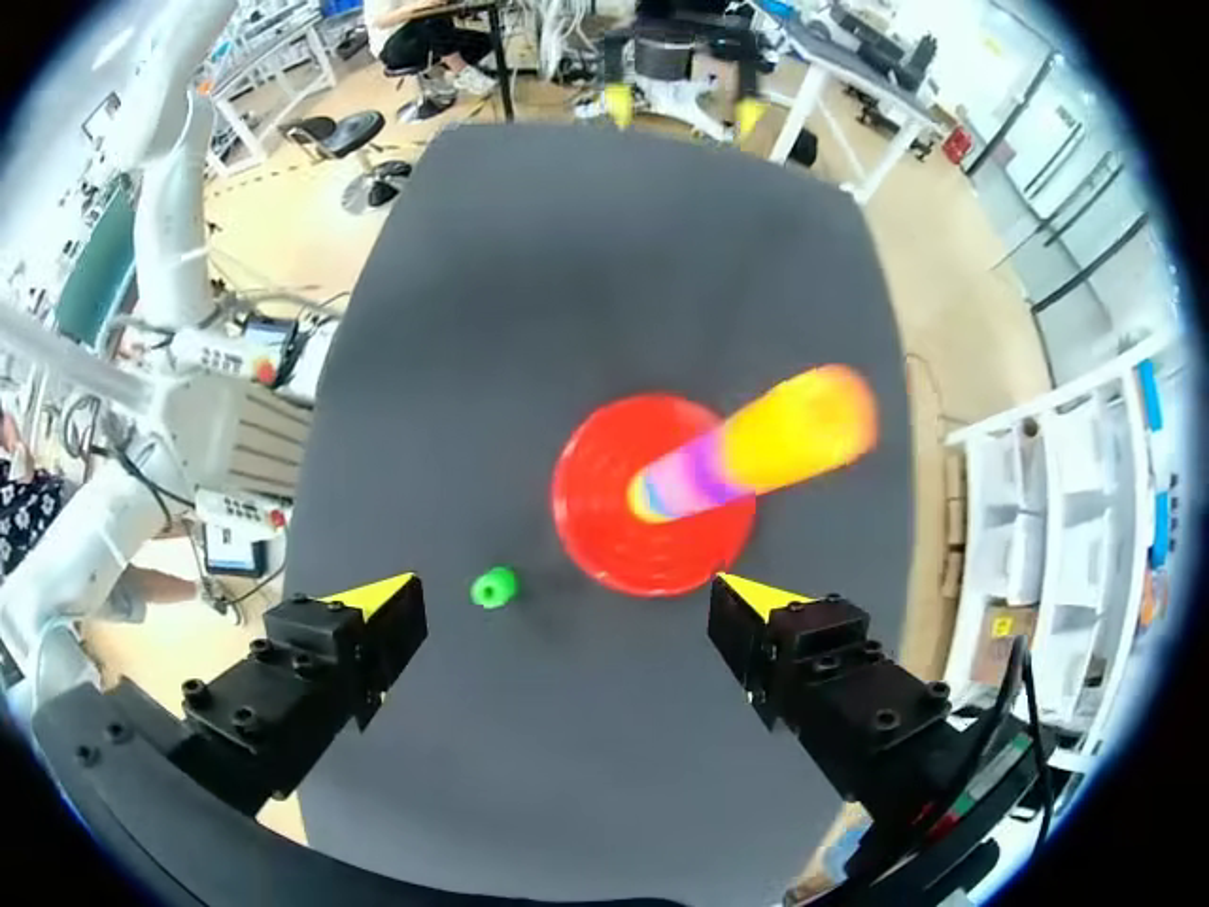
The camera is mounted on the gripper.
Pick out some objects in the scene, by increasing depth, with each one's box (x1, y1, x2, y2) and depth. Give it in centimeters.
1. small green object: [470, 567, 518, 610], 27.6 cm
2. red plate: [552, 393, 756, 597], 31.2 cm

